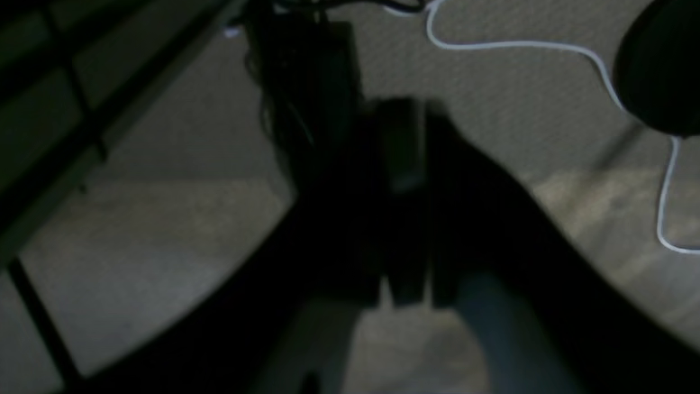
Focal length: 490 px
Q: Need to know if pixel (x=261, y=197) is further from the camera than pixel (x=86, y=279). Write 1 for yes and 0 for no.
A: 0
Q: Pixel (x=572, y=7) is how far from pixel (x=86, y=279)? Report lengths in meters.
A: roughly 0.821 metres
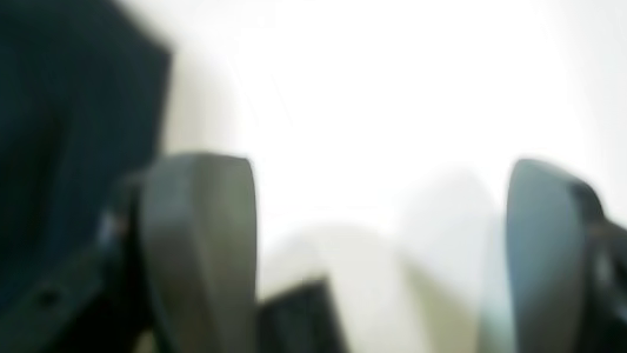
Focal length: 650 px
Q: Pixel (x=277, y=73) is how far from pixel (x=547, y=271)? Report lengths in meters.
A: roughly 0.082 metres
